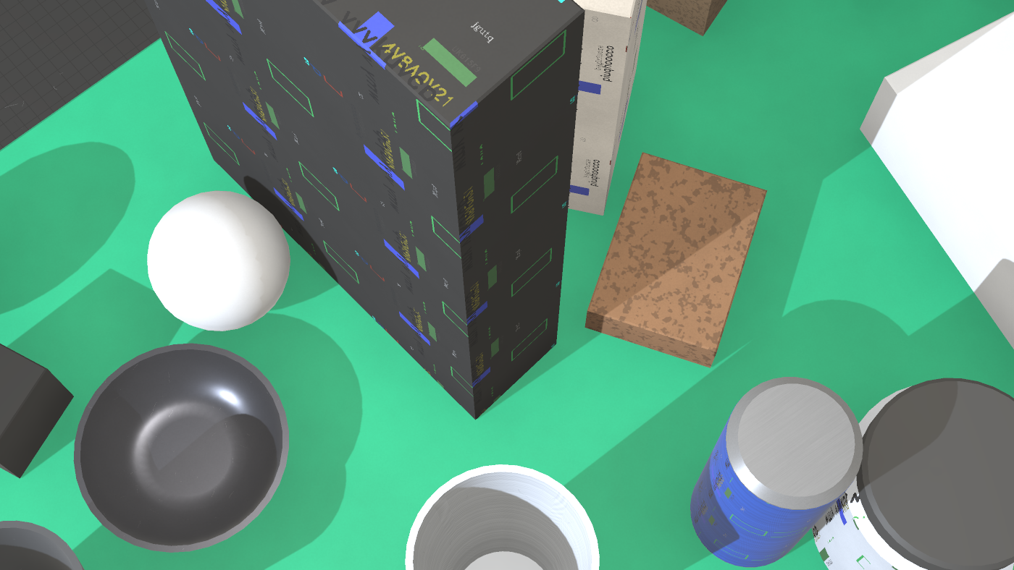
farther target (the bowl at (181, 448), the can at (775, 470)) - the bowl
the box at (404, 158) depth - 48.8 cm
estimated depth of the surface at (263, 66) - 54.7 cm
